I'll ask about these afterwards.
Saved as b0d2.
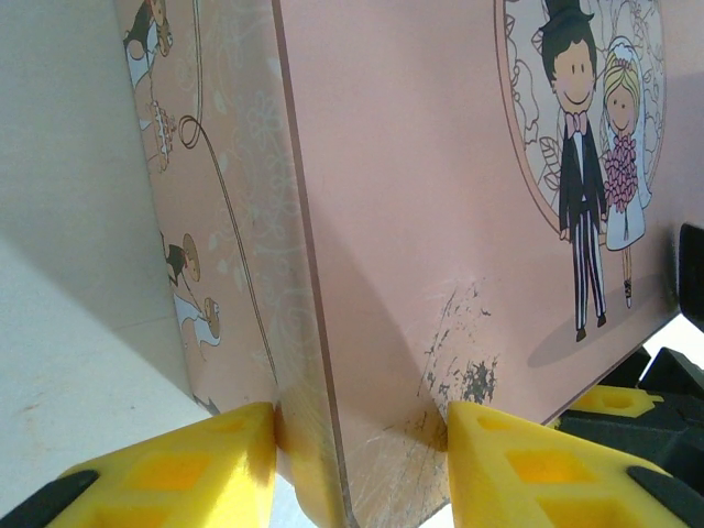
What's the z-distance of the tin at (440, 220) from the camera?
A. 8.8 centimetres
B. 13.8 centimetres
A
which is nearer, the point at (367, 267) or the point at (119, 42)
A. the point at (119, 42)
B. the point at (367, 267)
B
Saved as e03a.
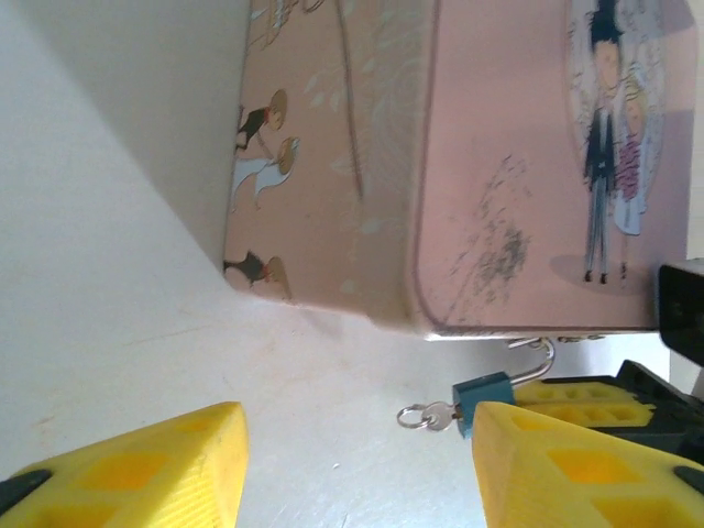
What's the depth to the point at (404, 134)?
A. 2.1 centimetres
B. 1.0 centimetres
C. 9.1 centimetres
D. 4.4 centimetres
C
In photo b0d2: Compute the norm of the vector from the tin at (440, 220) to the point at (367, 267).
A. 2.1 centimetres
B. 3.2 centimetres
A
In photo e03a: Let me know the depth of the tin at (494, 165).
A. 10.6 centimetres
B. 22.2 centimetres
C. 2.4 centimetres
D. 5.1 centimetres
A
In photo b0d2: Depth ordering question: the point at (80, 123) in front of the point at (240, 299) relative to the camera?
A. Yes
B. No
B
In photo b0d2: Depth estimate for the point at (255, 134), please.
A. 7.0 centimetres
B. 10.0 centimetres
A
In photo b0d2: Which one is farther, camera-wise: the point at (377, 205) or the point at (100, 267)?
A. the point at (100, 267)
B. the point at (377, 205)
A
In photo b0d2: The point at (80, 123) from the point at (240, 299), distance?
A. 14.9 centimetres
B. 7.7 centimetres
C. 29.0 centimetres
B
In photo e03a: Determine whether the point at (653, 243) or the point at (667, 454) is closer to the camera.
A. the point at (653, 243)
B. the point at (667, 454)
B
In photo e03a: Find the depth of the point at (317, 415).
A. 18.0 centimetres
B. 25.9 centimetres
A
